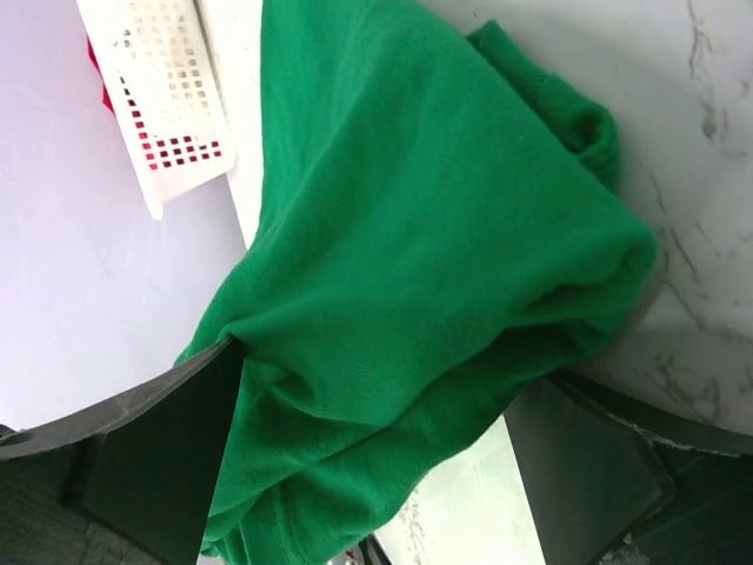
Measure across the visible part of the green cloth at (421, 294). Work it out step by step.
Real size ≈ 14.8 cm
Edges: (366, 533), (482, 30)
Size in the image = √((482 - 366)² + (533 - 30)²) = 516 px
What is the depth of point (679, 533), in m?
0.063
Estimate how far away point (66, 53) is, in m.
0.610
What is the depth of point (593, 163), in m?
0.091
